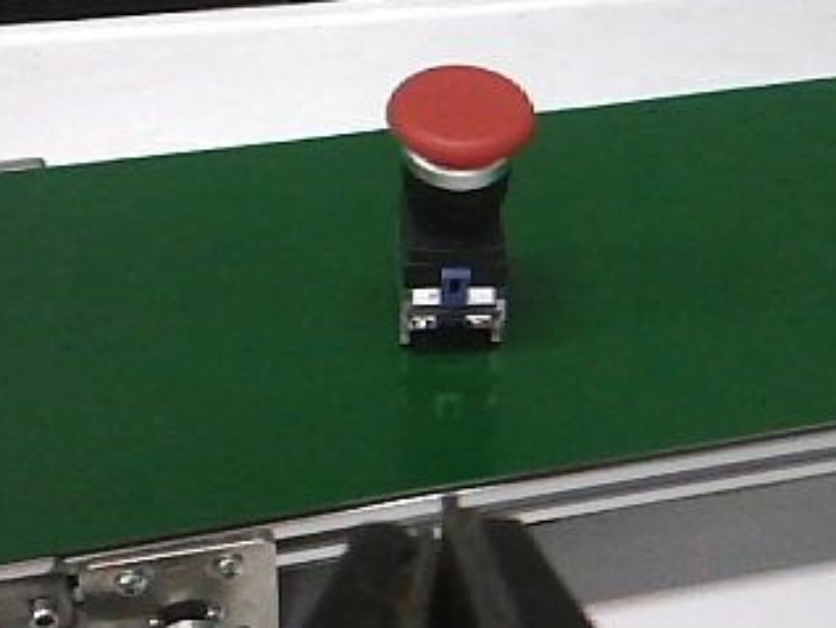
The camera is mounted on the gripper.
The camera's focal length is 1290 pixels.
[request] Would the red button make it through a 19mm-wide passage? Yes or no?
[reply] No
